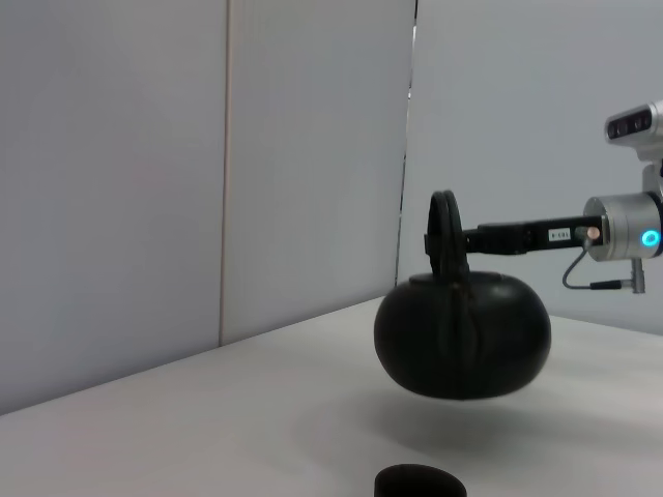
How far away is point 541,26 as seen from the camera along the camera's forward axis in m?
0.86

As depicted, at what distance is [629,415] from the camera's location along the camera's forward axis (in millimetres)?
547

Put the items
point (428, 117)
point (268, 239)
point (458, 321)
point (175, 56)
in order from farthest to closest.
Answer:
point (428, 117) → point (268, 239) → point (175, 56) → point (458, 321)

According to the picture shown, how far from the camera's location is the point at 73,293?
20.93 inches

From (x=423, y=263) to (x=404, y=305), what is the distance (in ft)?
1.88

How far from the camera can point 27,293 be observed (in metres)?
0.50

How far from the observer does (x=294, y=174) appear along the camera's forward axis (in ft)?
2.49

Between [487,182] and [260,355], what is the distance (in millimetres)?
459

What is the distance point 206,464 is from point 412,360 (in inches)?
6.14

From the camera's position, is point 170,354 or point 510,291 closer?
point 510,291

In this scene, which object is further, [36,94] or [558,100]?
[558,100]

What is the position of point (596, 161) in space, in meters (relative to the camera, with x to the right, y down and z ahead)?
(0.362, -0.120, 0.848)

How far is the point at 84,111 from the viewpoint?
517 mm

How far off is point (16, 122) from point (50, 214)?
7.5 cm

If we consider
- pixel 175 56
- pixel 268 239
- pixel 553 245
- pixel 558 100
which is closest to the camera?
pixel 553 245

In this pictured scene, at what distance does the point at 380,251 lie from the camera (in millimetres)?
967

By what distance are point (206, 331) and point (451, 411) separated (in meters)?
0.27

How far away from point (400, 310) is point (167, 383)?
24.9 cm

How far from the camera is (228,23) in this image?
636 mm

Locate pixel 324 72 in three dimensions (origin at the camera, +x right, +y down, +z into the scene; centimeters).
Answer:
(0.0, -22.0, 78.2)

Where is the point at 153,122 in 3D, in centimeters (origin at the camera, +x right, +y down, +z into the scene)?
(-15.4, -11.6, 57.4)

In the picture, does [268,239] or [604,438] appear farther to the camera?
[268,239]

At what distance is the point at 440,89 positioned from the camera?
0.95 m
